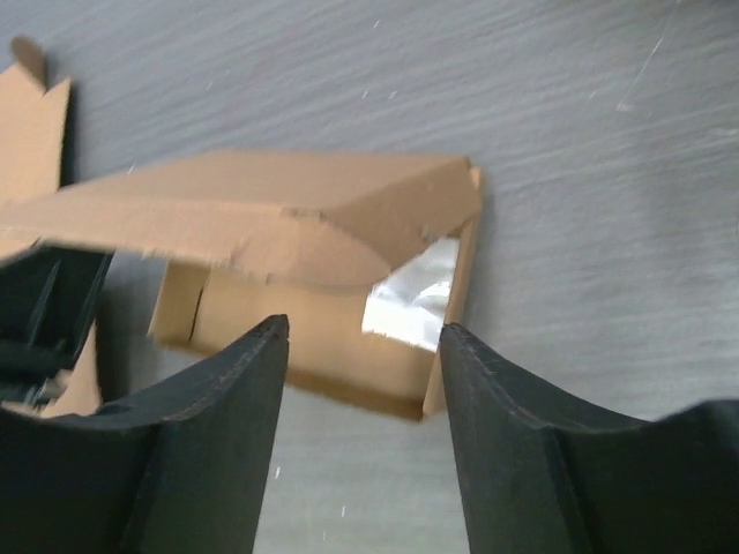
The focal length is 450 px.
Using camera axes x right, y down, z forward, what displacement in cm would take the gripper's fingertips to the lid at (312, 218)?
-1.6, -3.6, -0.6
